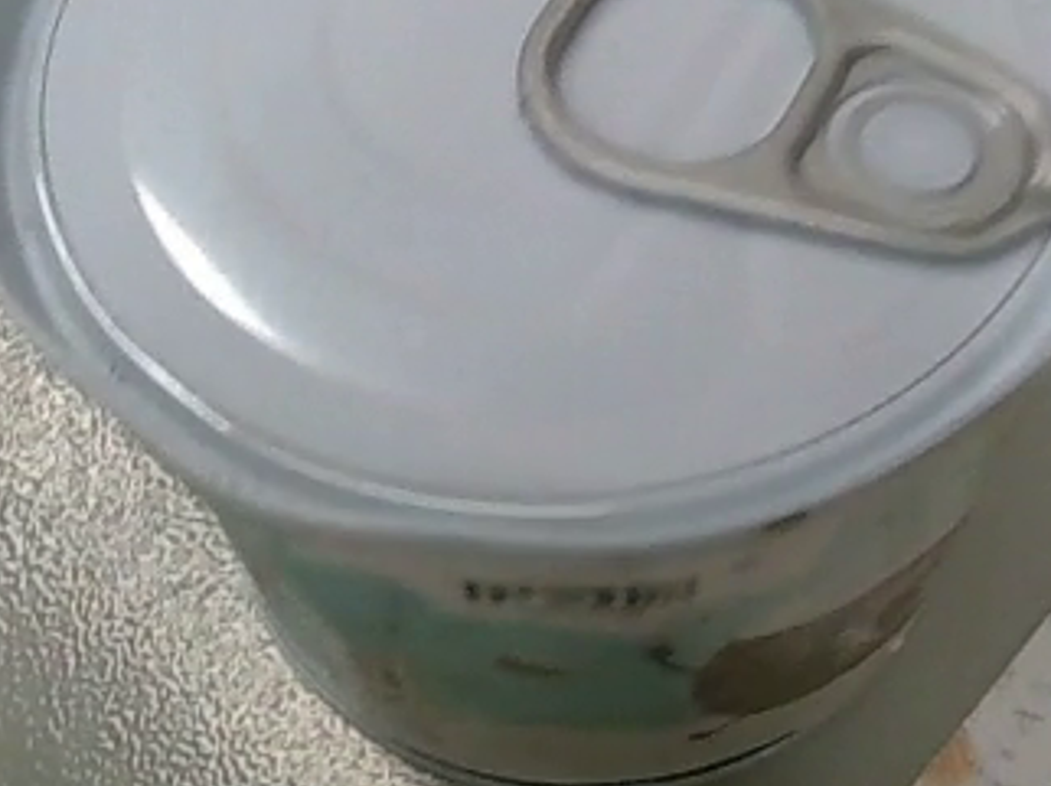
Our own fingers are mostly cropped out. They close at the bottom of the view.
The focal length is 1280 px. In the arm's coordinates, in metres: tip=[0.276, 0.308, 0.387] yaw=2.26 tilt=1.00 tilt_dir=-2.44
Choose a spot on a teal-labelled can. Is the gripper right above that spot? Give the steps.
Teal-labelled can: pixel (572, 171)
Going straight down, the gripper lands at: (596, 784)
Error right in the picture ~ 0.000 m
Error up in the picture ~ 0.026 m
Picture right, in the arm's axes = (cos(yaw), sin(yaw)) = (cos(2.26), sin(2.26)) = (-0.636, 0.772)
Picture up, in the arm's axes = (-sin(yaw), cos(yaw)) = (-0.772, -0.636)
Move = error right * picture right + error up * picture up = 0.000 * (-0.636, 0.772) + 0.026 * (-0.772, -0.636) = (-0.020, -0.017) m
New position = tip + move = (0.276, 0.308) + (-0.020, -0.017) = (0.256, 0.291) m
Distance to move = sqrt((-0.020)**2 + (-0.017)**2) = 0.026 m
Lined up (within 0.02 m)? 0.026 >= 0.02, so no
